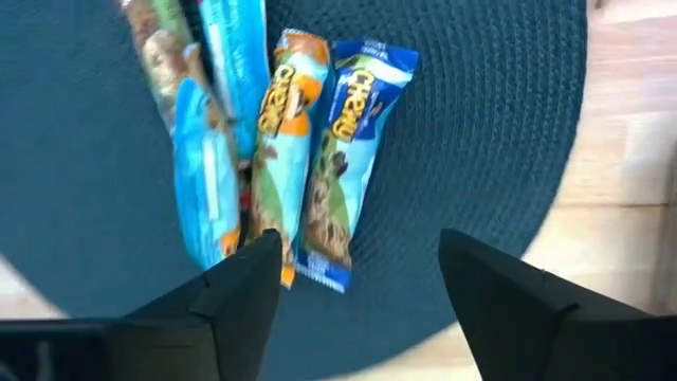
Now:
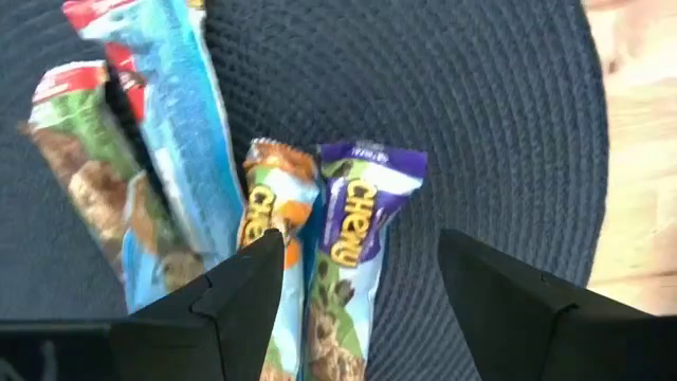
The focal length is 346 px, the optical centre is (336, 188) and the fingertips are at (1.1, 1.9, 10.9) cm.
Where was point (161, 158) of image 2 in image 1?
[212, 32]
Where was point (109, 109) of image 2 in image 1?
out of view
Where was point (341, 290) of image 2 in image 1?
[336, 161]
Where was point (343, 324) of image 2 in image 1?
[335, 195]
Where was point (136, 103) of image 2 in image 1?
out of view
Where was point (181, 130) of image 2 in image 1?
[230, 9]
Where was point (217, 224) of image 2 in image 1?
[248, 92]
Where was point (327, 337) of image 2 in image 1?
[321, 201]
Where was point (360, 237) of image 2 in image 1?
[356, 115]
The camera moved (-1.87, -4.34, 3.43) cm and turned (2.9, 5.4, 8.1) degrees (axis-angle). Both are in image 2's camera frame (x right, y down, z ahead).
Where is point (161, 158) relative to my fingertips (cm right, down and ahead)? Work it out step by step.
Same point in image 1: (212, 32)
Lens distortion: small
Without the rotation = (212, 32) rotated by (-2.9, -5.4, -8.1) degrees = (157, 68)
Parallax in y = 68 - 158 = -90 px
Pixels from centre = 68 - 188 = -120 px
Depth = (focal length * move down - pixels from centre * move ahead) / parallax = (346 * (-4.34) - (-120) * 3.43) / (-90) = (-1501.64 - (-411.6)) / (-90) = -1090.04 / (-90) = 12.1 cm
Right of the camera = (x - centre x) * depth / focal length = (161 - 336) * 12.1 / 346 = -6.1 cm
Down from the camera = (y - centre y) * depth / focal length = (158 - 188) * 12.1 / 346 = -1.0 cm
Offset = (right, down, depth) - fingertips = (-6.1, -1.0, 12.1) - (1.1, 1.9, 10.9) = (-7.2, -2.9, 1.2) cm
Would closing now pinch that exact spot? no
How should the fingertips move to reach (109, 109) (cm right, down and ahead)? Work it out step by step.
Same point in image 1: out of view, so can't triangulate
Depth by eye ≈ 12.7 cm
Right of the camera = (x - centre x) * depth / focal length = (109 - 336) * 12.7 / 346 = -8.3 cm
Down from the camera = (y - centre y) * depth / focal length = (109 - 188) * 12.7 / 346 = -2.9 cm
Offset = (right, down, depth) - fingertips = (-8.3, -2.9, 12.7) - (1.1, 1.9, 10.9) = (-9.4, -4.8, 1.8) cm
Would closing now pinch that exact spot? no
